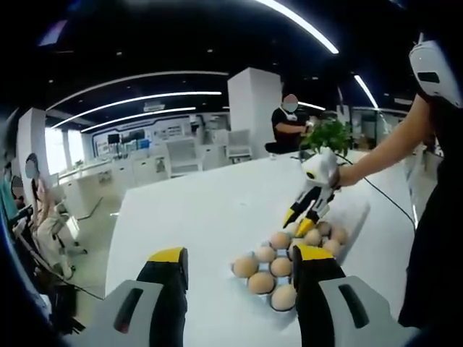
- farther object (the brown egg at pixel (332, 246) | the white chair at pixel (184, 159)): the white chair
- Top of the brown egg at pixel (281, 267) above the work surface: 0.055 meters
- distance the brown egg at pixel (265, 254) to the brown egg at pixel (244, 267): 0.048 meters
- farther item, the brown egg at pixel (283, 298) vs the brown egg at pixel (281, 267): the brown egg at pixel (281, 267)
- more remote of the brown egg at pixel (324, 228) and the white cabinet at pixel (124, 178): the white cabinet
